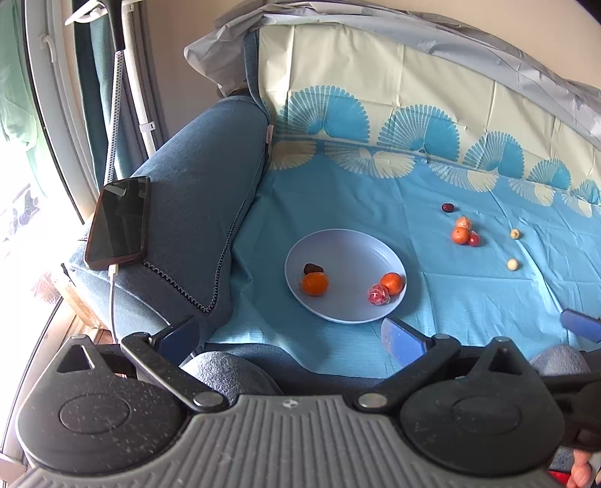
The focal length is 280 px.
Which is nearest the camera out of the surface at (x=305, y=142) and the plate @ (x=388, y=253)? Answer in JSON.

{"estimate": "plate @ (x=388, y=253)"}

Which is nearest the camera out of the surface at (x=359, y=213) and the surface at (x=449, y=137)? Answer in JSON.

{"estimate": "surface at (x=359, y=213)"}

Which is nearest the camera out of the surface at (x=282, y=442) and the surface at (x=75, y=133)? Answer in JSON.

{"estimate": "surface at (x=282, y=442)"}

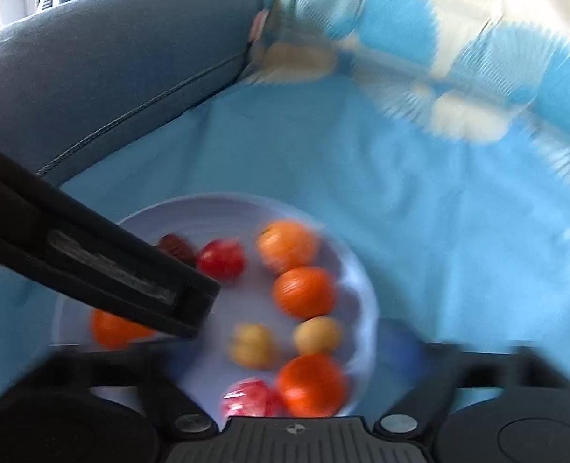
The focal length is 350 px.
Which is nearest the camera out of the surface at (x=449, y=57) and the plate @ (x=188, y=213)? Answer in JSON.

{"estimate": "plate @ (x=188, y=213)"}

Which is nearest the camera out of the surface at (x=523, y=253) and the red fruit @ (x=249, y=398)? Answer in JSON.

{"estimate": "red fruit @ (x=249, y=398)"}

Which is nearest the camera out of the surface at (x=542, y=350) and the surface at (x=25, y=189)? Answer in JSON.

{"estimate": "surface at (x=25, y=189)"}

